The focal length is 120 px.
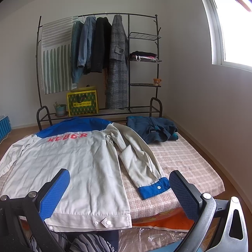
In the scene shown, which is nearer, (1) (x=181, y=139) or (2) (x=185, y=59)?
(1) (x=181, y=139)

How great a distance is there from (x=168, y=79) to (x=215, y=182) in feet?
5.64

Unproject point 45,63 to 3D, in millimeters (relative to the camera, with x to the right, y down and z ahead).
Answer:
(-867, -715, 977)

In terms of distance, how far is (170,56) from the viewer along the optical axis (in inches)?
60.76

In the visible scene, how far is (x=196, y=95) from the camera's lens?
3.827ft

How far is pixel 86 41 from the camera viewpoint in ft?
2.65

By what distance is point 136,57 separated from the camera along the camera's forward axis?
3.541ft

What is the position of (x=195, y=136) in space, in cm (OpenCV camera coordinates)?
(81.0, 11.4, 120.8)

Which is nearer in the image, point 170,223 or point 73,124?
point 170,223

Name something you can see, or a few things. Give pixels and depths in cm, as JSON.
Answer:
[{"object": "dark blue garment", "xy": [152, 128], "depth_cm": 65.4}]

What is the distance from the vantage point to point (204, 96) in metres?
1.03

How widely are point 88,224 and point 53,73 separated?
1.37 meters

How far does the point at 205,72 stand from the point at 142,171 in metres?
1.19

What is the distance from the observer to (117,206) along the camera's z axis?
0.29m

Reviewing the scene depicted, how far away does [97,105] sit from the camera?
123.2 centimetres

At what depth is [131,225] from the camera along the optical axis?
25.4cm

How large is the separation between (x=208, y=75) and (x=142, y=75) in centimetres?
92.2

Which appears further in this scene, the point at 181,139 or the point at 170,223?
the point at 181,139
